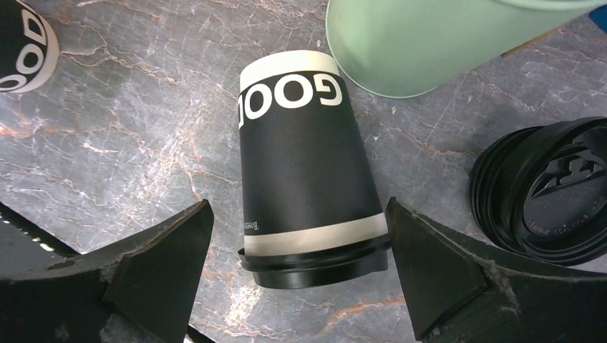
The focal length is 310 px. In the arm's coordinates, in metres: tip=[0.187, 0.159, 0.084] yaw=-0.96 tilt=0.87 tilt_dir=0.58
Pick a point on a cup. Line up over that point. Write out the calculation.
Cup: pixel (317, 241)
Spot straight below the gripper: (298, 207)
Error right in the picture ≈ 0.008 m
Error up in the picture ≈ -0.014 m
Picture right, in the arm's axes = (cos(yaw), sin(yaw)) = (cos(-0.96), sin(-0.96)) = (0.574, -0.819)
Picture up, in the arm's axes = (-sin(yaw), cos(yaw)) = (0.819, 0.574)
Move = error right × picture right + error up × picture up = 0.008 × (0.574, -0.819) + (-0.014) × (0.819, 0.574) = (-0.007, -0.015) m
Goal = tip + move = (0.187, 0.159) + (-0.007, -0.015) = (0.180, 0.144) m
Length of the move = √((-0.007)² + (-0.015)²) = 0.017 m
Lined up to begin with (within 0.02 m)? 0.017 < 0.02, so yes
